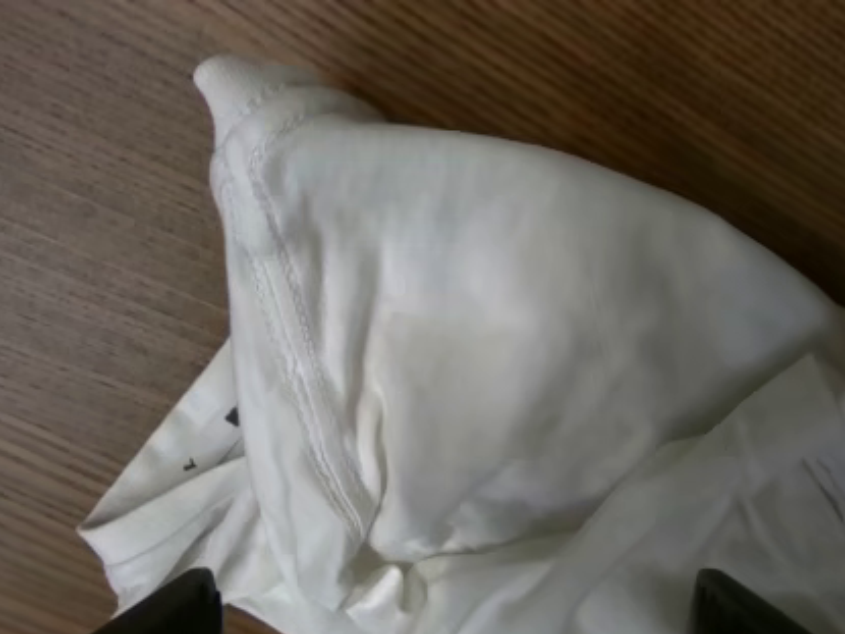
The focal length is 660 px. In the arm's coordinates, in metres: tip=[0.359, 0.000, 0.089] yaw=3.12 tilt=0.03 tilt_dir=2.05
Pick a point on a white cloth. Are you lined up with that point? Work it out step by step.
White cloth: at (571, 408)
Spot straight below the gripper: (454, 373)
Offset right in the image ≈ 0.028 m
Offset up in the image ≈ -0.010 m
Image right, in the arm's axes = (cos(yaw), sin(yaw)) = (cos(3.12), sin(3.12)) = (-1.000, 0.022)
Image up, in the arm's axes = (-sin(yaw), cos(yaw)) = (-0.022, -1.000)
Move = offset right × image right + offset up × image up = 0.028 × (-1.000, 0.022) + (-0.010) × (-0.022, -1.000) = (-0.028, 0.011) m
Target = tip + move = (0.359, 0.000) + (-0.028, 0.011) = (0.331, 0.011) m
Length of the move = √((-0.028)² + 0.011²) = 0.030 m
Lined up (within 0.02 m)? 0.030 ≥ 0.02, so no
